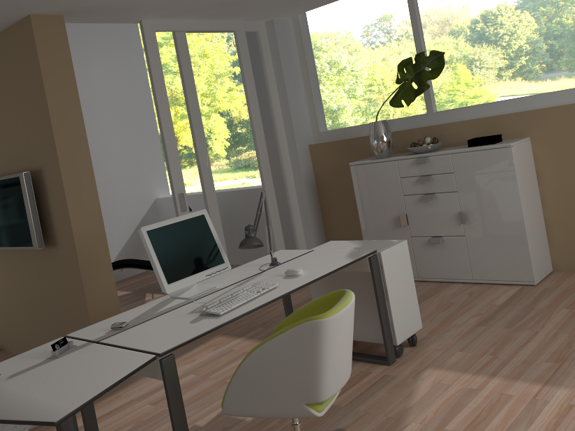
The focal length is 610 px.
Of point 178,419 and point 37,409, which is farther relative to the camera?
point 178,419

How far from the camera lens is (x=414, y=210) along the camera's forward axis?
17.2ft

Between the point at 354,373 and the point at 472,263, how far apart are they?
174cm

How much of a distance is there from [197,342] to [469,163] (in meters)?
2.54

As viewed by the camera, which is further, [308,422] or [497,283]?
[497,283]

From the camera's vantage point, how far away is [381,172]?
5389 millimetres

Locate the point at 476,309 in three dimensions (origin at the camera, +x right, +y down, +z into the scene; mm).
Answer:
(1337, 662, 4452)

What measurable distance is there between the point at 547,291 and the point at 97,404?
321 cm

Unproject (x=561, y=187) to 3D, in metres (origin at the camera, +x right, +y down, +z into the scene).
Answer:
(2.12, -0.22, 4.77)

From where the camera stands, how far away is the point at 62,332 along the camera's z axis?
4824 millimetres

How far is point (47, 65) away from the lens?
4.27 m

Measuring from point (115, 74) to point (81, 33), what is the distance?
2.22ft

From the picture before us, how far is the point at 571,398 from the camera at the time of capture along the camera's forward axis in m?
3.03

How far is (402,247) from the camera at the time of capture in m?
3.90

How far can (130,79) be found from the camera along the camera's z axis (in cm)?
811

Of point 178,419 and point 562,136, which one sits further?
point 562,136

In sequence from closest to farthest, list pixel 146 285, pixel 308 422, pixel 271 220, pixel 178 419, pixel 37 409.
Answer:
pixel 37 409, pixel 178 419, pixel 308 422, pixel 271 220, pixel 146 285

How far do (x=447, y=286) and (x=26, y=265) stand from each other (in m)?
3.43

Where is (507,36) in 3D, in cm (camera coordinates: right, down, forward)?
(178, -144, 485)

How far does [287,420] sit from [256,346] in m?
1.08

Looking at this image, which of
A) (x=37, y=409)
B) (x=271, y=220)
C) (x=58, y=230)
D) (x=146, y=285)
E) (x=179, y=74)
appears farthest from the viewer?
(x=146, y=285)

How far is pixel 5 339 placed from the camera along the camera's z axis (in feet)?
18.4

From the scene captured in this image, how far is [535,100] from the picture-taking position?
4813 millimetres
